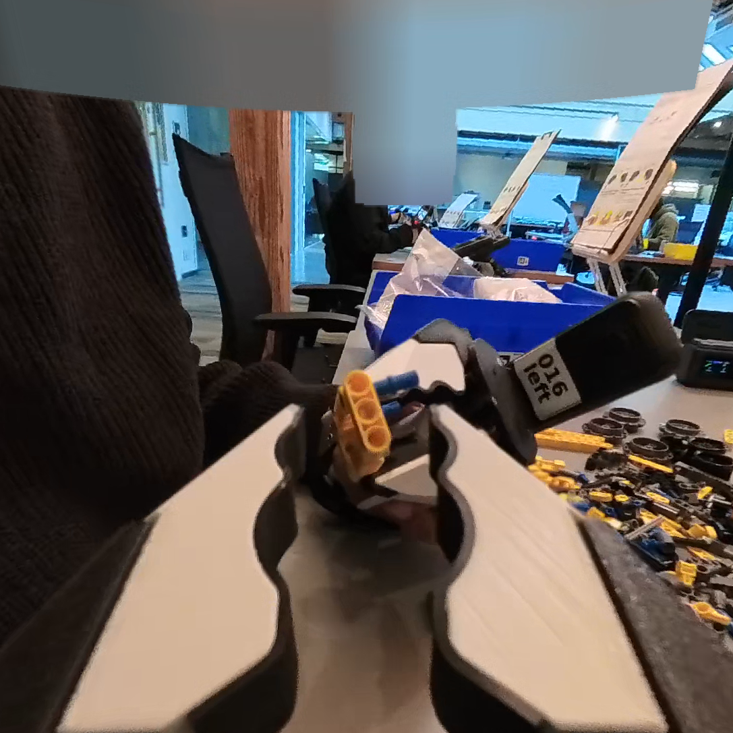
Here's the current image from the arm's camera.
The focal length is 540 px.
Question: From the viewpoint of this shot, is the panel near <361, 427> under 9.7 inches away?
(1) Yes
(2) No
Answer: 1

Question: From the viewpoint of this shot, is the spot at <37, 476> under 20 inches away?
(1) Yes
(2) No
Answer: 1

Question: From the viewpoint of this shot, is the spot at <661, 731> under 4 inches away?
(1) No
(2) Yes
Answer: 2

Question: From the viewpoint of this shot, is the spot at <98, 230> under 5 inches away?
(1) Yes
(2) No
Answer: 2

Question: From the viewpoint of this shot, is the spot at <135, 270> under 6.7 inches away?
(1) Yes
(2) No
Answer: 2

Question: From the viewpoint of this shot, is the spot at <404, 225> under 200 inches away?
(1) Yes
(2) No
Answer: 1

